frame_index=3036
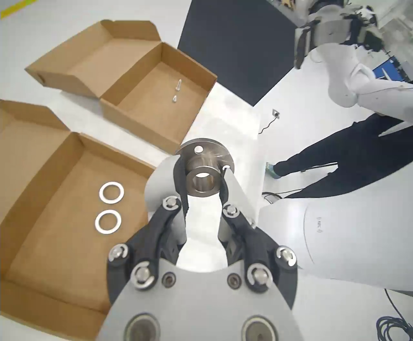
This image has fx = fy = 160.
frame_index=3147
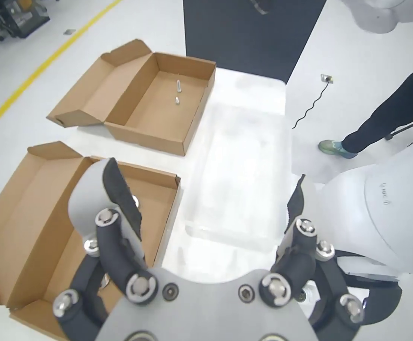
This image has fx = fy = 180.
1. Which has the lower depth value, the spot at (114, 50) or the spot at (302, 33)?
The spot at (114, 50)
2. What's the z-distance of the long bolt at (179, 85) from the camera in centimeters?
About 56.1 cm
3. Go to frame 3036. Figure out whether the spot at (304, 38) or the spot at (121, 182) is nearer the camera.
The spot at (304, 38)
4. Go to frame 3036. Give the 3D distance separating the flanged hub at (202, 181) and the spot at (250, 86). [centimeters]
About 126.5 cm
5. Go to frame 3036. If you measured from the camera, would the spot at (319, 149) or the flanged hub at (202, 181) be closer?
The flanged hub at (202, 181)
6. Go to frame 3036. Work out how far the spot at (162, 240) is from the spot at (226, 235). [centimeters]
About 3.8 cm
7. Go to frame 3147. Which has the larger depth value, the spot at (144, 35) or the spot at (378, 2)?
The spot at (144, 35)
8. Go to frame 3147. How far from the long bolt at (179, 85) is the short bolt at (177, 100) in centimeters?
About 5.7 cm
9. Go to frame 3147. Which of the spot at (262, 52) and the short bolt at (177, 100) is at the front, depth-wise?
The short bolt at (177, 100)
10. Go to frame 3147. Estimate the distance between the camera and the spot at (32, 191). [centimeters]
About 44.1 cm
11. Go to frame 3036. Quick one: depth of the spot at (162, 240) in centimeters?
About 7.0 cm
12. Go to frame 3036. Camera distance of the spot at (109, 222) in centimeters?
About 33.0 cm
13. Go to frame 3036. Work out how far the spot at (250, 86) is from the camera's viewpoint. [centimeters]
About 114.8 cm
